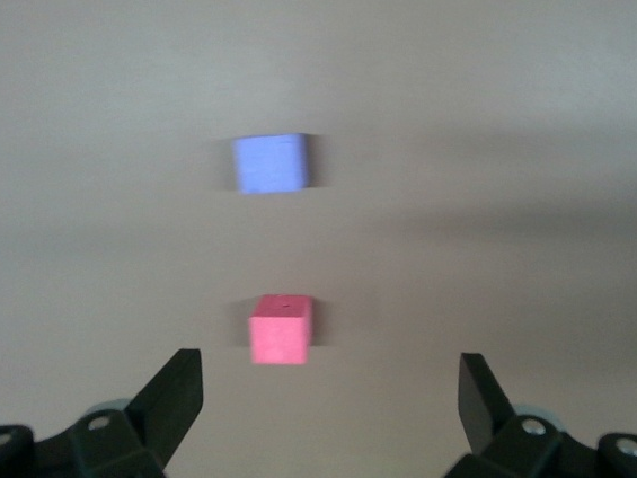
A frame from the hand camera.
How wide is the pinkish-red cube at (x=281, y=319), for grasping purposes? Around 6.9 cm
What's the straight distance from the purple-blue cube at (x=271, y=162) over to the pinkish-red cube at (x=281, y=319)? Around 17.7 cm
